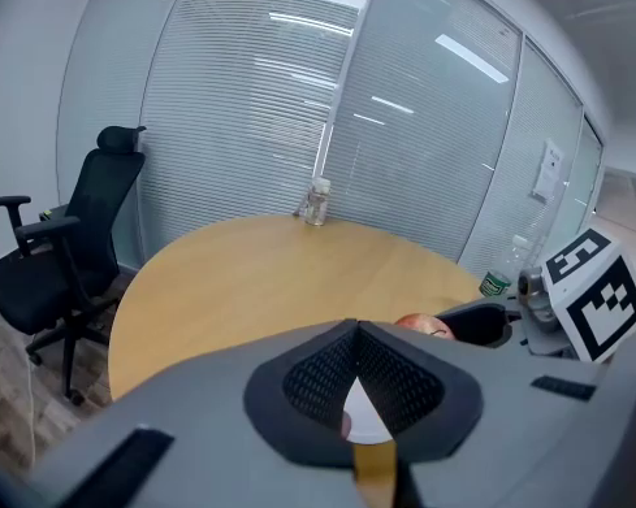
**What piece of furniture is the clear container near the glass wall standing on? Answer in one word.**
Table

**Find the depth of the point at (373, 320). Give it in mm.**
approx. 342 millimeters

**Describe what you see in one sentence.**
A gripper with dark, textured fingers reaches over a light wooden table with a rounded edge, with a black office chair to the left and a glass partition with blinds behind.

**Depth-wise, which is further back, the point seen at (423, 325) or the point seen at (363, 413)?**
the point seen at (363, 413)

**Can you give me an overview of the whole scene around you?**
You are in an office-like room with a light wooden table in front of your gripper and a black office chair on the left. Behind the table is a glass partition with blinds that reflects the ceiling lights. On the right there is a white block with black-and-white square markers, and a clear container stands at the far edge of the table.

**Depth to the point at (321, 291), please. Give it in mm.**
approx. 399 millimeters

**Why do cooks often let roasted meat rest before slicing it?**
So it keeps more of its juices

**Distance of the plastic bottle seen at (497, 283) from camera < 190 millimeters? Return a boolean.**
false

